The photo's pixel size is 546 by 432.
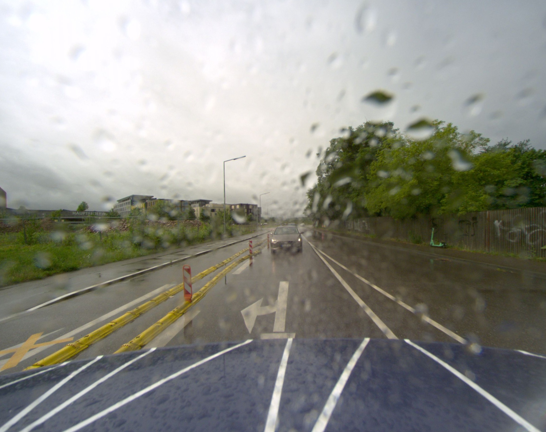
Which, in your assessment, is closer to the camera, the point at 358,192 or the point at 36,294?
the point at 36,294

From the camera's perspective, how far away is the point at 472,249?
35.8ft

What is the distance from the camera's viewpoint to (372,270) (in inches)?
304

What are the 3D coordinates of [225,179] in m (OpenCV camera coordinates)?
(-5.01, -3.89, 25.25)

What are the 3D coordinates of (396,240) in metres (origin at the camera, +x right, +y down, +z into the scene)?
(10.33, 2.02, 18.07)

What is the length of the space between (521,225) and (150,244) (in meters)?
17.7

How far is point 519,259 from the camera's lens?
326 inches

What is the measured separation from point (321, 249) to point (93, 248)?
13.1m

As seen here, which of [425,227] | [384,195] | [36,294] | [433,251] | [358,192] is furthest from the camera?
[358,192]

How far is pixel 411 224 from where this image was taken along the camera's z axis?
1625cm

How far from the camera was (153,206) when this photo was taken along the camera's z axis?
67.2 metres

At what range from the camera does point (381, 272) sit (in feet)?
24.6

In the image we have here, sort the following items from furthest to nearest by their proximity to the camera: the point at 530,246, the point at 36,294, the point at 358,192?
the point at 358,192 > the point at 530,246 > the point at 36,294

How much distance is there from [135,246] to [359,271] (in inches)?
439

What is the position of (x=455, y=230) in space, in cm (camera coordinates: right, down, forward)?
(1035, 79, 1206)

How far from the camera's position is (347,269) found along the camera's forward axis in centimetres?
800

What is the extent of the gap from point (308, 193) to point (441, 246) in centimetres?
5269

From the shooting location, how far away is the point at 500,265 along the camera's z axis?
25.4ft

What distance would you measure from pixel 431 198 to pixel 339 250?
26.8 feet

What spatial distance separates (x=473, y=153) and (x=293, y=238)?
13678 mm

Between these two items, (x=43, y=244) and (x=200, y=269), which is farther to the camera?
(x=43, y=244)

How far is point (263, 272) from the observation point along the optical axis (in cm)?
794
